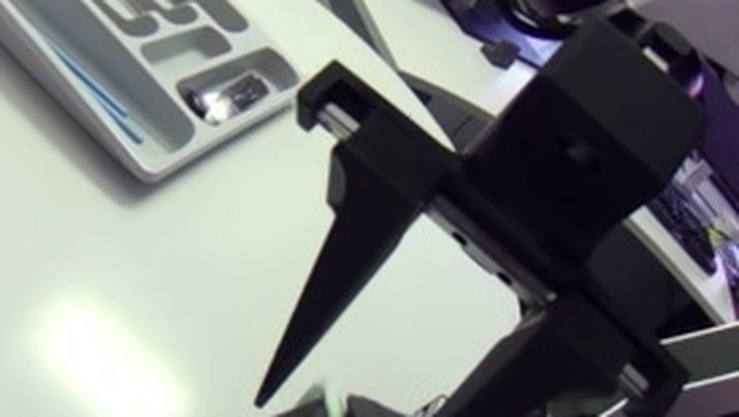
How far from the camera would you say point (x=139, y=250) is?
Answer:
43.9 centimeters
Looking from the camera, how much further away is point (x=461, y=41) than point (x=147, y=288)?
Answer:
84.5 centimeters
what depth is point (x=169, y=310) at
Answer:
42.2 centimeters
what depth is point (x=380, y=50) at
Answer:
101.4 centimeters
the depth at point (x=223, y=90)?
Answer:
61.9 centimeters
What distance is there between point (x=461, y=41) and point (x=380, y=50)?
Answer:
32.1 centimeters
Looking at this photo, what's the depth of point (x=437, y=14)?
Answer:
128.4 centimeters
